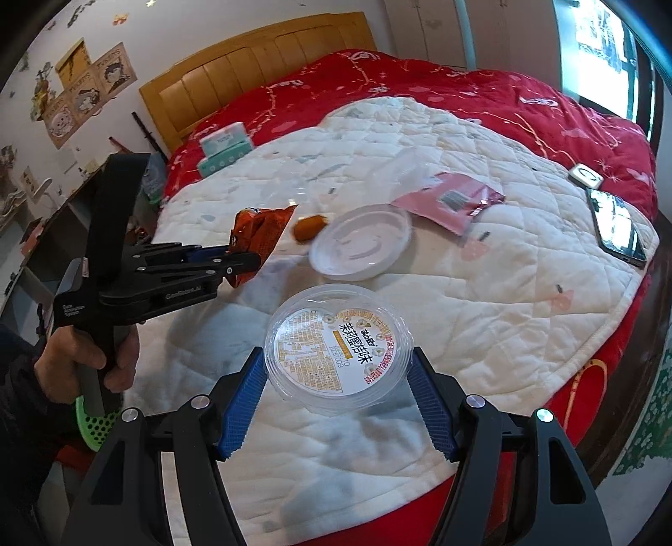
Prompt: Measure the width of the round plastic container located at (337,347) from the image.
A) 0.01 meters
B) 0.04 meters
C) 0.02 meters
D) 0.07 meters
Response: D

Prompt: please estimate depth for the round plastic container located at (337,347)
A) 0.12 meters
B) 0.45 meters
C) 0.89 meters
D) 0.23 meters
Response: A

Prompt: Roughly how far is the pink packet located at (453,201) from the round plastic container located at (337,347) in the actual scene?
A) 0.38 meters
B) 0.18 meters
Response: B

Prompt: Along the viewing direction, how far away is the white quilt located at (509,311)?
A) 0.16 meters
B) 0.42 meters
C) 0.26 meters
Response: A

